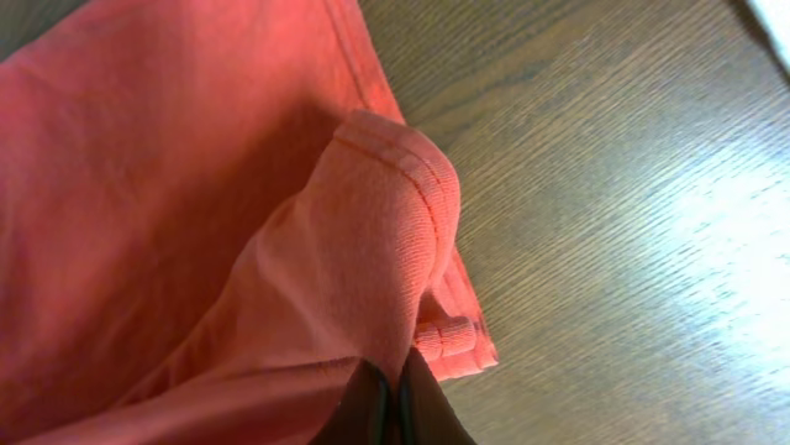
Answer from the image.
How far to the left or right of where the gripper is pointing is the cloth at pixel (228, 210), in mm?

86 millimeters left

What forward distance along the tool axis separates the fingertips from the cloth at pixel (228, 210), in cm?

12.1 centimeters

